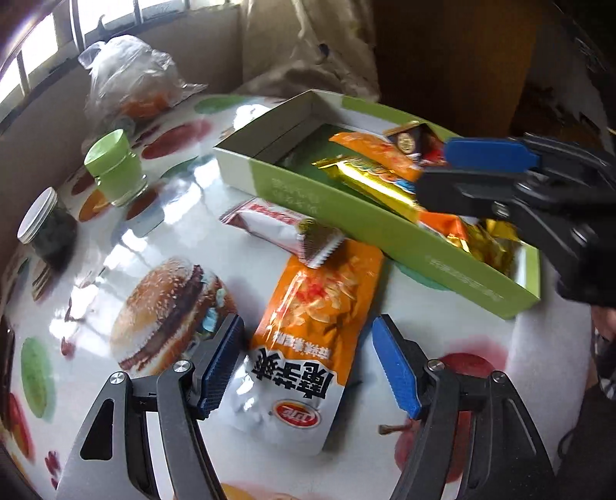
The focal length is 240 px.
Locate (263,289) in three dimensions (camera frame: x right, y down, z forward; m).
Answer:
(-0.025, 0.018, 0.135)

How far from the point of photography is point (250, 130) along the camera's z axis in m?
0.17

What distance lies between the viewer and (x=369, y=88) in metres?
0.48

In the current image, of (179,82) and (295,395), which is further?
(179,82)

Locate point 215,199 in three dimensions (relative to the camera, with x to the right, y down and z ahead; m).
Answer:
(-0.073, -0.047, 0.177)

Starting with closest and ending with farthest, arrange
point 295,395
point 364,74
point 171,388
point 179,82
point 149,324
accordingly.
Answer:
point 171,388, point 295,395, point 149,324, point 179,82, point 364,74

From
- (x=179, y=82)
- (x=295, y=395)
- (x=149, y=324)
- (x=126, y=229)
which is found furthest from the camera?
(x=179, y=82)

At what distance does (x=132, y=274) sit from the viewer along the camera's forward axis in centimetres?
14.1

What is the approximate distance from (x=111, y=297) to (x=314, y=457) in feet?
0.56

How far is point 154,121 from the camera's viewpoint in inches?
11.64

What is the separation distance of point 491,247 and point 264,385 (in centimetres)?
15.8

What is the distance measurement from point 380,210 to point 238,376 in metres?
0.11

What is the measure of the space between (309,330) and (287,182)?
8.6 centimetres

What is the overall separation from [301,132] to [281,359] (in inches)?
8.29

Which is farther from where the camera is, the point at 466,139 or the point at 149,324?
the point at 149,324

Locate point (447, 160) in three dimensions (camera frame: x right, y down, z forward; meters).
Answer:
(0.084, -0.058, 0.113)

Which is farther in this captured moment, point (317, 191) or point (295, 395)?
point (317, 191)

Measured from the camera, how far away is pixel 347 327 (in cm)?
11.6

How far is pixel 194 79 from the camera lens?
415 millimetres

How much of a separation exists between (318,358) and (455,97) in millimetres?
911

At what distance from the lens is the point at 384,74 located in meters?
0.60

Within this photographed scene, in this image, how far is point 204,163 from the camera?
206 millimetres

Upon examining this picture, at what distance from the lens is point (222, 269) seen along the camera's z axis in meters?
0.14
